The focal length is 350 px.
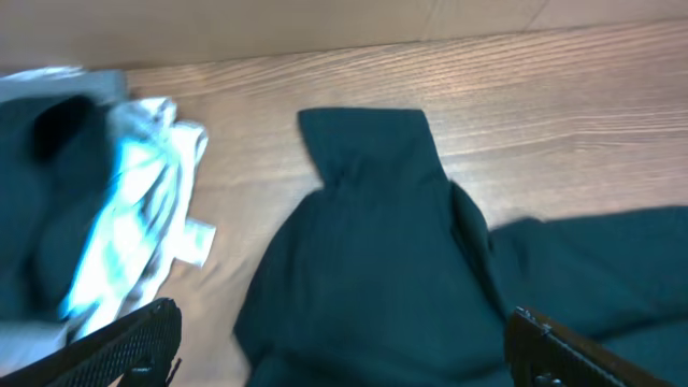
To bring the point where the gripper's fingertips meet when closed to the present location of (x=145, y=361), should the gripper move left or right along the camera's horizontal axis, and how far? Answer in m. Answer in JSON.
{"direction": "left", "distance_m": 0.046}

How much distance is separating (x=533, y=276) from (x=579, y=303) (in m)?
0.056

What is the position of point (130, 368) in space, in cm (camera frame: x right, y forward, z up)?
(-4.7, 7.6, -3.8)

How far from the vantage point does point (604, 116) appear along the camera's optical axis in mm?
447

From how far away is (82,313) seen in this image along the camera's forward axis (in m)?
0.292

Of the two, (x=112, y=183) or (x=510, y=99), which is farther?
(x=510, y=99)

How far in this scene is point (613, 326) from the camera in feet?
1.208

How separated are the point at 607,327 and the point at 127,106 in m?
0.541

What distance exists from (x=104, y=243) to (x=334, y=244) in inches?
8.12

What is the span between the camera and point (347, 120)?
0.410 metres

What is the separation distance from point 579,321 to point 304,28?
1.461 feet

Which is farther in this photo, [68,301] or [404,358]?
[404,358]

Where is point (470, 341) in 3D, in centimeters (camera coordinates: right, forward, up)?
(13.1, 36.3, -15.4)

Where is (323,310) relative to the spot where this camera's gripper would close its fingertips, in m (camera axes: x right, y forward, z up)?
(-0.022, 0.266, -0.086)

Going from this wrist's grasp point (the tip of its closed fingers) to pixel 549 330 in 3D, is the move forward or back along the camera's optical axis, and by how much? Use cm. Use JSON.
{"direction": "back", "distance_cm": 1.9}

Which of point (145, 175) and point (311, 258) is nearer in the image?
point (145, 175)

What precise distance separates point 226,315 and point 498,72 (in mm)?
446

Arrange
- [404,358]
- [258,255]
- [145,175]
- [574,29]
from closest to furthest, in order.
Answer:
1. [145,175]
2. [404,358]
3. [258,255]
4. [574,29]

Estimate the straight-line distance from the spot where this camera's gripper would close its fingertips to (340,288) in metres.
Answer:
0.279

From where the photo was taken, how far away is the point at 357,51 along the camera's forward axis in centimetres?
45.6

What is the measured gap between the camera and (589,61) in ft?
1.529

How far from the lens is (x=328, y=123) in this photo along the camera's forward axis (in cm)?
41.2

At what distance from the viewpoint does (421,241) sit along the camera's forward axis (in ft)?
1.237

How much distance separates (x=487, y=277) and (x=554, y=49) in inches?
12.91

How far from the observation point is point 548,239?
15.09 inches

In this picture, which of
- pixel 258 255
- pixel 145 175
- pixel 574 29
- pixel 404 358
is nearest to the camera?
pixel 145 175

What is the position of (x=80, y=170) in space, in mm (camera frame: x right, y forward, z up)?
(-218, 284, 20)
